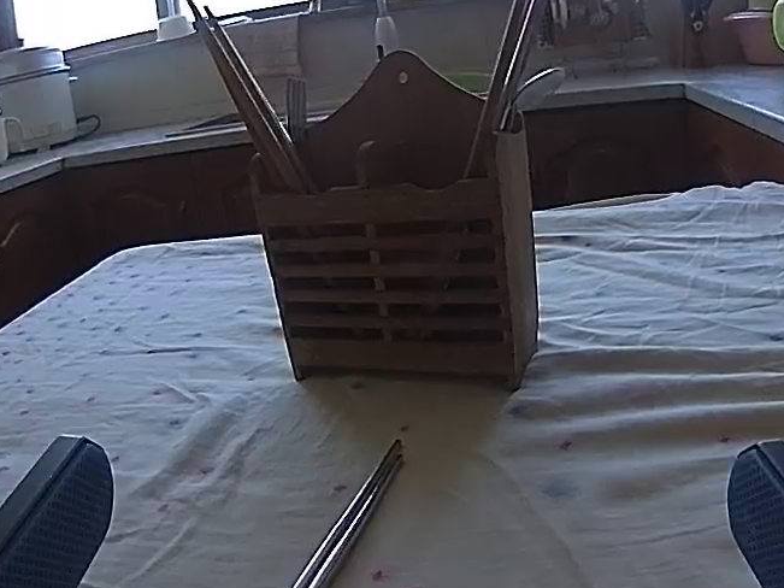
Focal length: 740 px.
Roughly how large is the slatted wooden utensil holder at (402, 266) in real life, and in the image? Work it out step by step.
True span ≈ 18.9 cm
Edges: (383, 58), (404, 374)
Span in the image = √((404 − 383)² + (374 − 58)²) = 317 px
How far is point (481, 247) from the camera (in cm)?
38.2
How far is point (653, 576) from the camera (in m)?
0.234
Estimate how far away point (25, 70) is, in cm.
187.0
